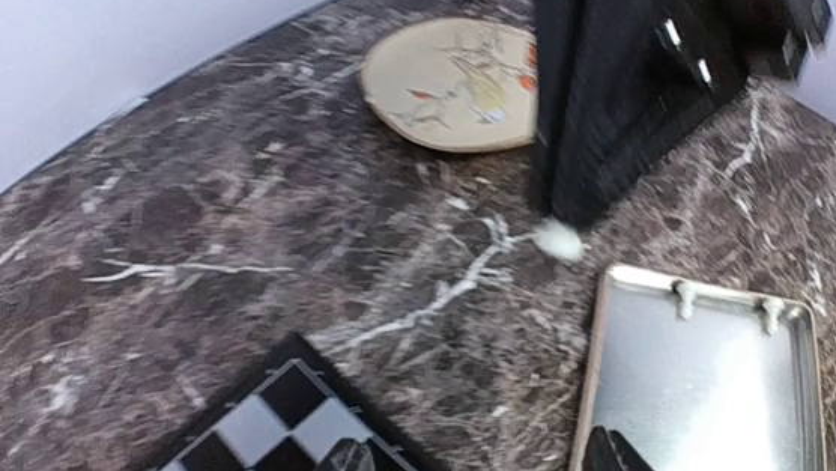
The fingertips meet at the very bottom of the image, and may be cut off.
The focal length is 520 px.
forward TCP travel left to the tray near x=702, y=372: 0.162 meters
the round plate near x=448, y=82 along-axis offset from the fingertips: 0.405 meters
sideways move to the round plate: 0.023 meters left
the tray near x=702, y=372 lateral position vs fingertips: 0.150 meters right
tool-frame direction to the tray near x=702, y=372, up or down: down
